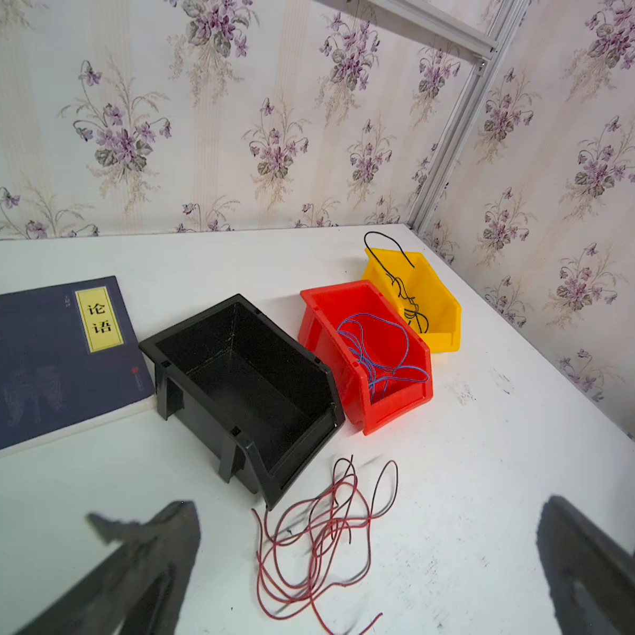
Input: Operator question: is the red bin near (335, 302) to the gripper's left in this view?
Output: yes
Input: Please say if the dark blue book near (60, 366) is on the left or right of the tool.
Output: left
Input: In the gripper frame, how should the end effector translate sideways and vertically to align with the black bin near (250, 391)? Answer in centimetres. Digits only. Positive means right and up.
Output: [-13.9, -17.7]
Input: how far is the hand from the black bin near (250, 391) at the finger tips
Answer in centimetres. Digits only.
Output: 35.3
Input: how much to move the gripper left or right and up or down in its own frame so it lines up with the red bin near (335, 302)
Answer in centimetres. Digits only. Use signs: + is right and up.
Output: [-4.8, -12.6]
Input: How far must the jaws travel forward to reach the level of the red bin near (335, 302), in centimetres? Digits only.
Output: 39.1
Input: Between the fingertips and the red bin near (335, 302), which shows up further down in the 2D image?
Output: the fingertips
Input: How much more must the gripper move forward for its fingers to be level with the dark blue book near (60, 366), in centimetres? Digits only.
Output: 23.1
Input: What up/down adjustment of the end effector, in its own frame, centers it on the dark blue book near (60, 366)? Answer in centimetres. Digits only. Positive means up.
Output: -11.7
